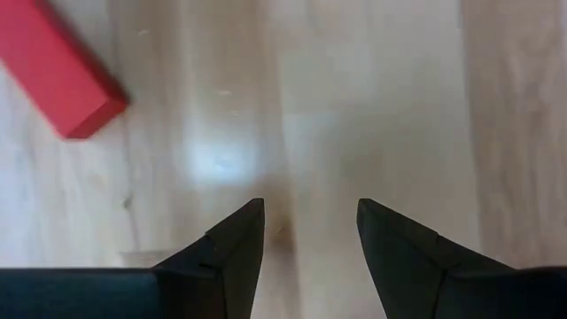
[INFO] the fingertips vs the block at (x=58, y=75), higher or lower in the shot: Lower.
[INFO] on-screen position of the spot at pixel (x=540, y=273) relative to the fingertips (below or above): Below.
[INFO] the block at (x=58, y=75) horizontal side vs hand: Left.
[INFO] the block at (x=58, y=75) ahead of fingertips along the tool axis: 3.1 centimeters.
